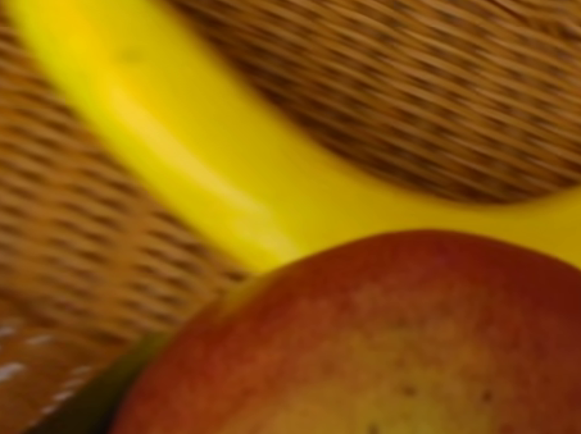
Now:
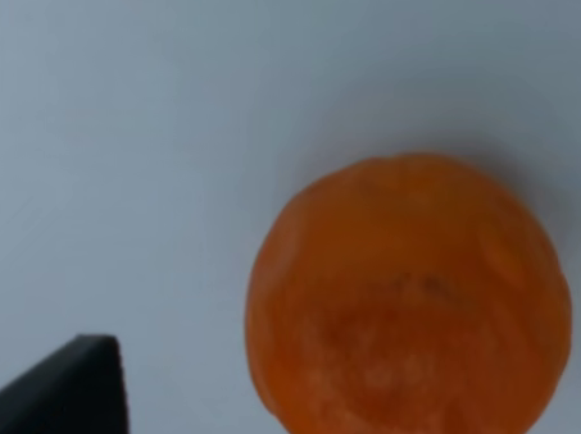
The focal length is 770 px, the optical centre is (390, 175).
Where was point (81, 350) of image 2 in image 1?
on the gripper
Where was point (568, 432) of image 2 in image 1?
out of view
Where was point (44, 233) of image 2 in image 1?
out of view
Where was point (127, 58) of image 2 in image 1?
out of view
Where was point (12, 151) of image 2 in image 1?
out of view
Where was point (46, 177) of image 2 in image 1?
out of view
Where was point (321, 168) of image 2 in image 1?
out of view
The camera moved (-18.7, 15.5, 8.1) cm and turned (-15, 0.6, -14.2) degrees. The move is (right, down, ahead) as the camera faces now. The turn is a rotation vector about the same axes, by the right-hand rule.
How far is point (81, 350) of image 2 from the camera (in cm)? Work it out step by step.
Match in image 1: it moves with the camera, so can't triangulate
Depth by eye ≈ 11.0 cm
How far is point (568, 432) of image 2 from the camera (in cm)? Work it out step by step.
Match in image 1: out of view, so can't triangulate
Depth by eye ≈ 21.9 cm
